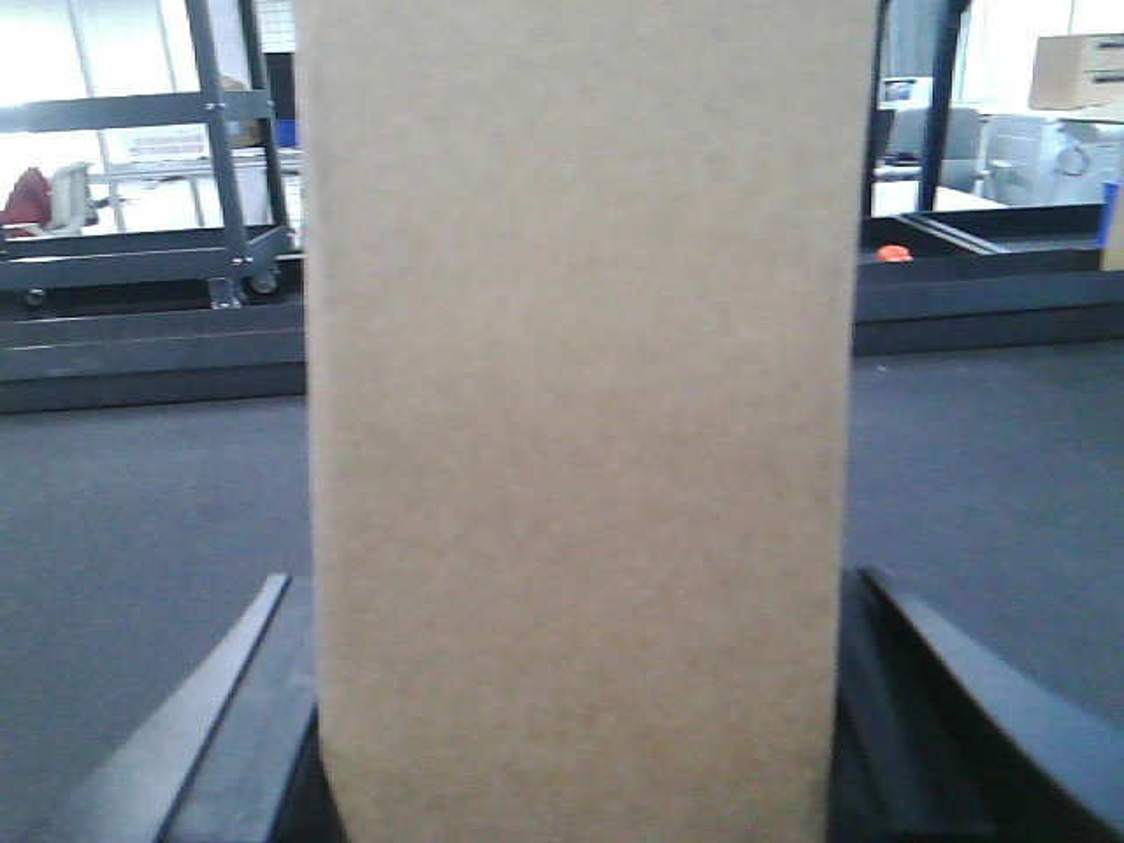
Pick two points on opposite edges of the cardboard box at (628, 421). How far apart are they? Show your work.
Actual span ≈ 5.2 cm
Endpoints: (309, 421), (847, 421)
Span in pixels = 847 - 309 = 538 px
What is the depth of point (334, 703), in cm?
8.3
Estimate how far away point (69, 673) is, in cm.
56.3
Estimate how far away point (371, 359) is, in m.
0.077
